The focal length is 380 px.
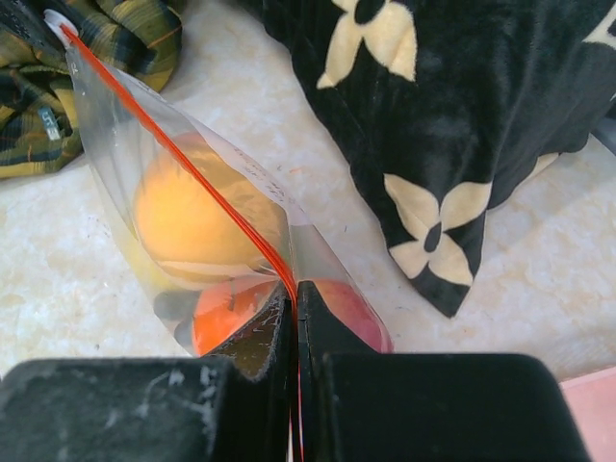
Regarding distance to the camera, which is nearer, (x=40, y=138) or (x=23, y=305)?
(x=23, y=305)

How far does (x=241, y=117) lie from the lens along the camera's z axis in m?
0.466

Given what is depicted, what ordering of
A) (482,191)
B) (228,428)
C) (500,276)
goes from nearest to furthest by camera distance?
(228,428) < (482,191) < (500,276)

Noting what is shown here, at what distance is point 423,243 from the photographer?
0.344 metres

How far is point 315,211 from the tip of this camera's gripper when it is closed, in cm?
27.6

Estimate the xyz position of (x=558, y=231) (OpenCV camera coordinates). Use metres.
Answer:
(0.282, -0.003, 0.419)

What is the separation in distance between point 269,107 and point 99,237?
9.86 inches

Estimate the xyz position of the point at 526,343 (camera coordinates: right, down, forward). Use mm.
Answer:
(219, 109, 373)

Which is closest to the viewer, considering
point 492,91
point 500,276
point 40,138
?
point 492,91

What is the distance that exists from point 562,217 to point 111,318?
50.0cm

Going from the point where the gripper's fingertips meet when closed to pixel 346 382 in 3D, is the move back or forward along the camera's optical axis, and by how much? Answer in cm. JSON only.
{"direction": "back", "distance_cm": 11.5}

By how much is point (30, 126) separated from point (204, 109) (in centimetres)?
20.4

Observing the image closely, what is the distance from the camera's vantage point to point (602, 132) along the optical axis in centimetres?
46.5

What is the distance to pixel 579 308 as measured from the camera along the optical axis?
0.387 m

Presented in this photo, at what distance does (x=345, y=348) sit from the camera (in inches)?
3.18

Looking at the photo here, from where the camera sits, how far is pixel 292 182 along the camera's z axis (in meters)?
0.434

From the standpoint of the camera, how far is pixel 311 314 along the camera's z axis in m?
0.104

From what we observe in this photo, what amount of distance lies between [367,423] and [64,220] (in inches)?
18.41

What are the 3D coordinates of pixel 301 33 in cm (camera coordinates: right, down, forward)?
(-0.7, -22.1, 41.2)

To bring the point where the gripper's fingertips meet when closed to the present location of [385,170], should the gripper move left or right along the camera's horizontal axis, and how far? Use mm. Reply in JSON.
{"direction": "right", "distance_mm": 77}

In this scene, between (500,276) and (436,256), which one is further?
(500,276)

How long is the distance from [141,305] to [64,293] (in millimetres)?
81

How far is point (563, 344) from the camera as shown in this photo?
1.225 feet

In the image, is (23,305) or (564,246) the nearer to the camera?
(23,305)

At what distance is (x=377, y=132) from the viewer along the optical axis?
0.348 m

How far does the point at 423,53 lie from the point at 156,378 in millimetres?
344

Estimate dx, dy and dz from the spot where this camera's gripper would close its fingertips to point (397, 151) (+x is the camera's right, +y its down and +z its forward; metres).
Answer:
(0.084, -0.094, 0.186)
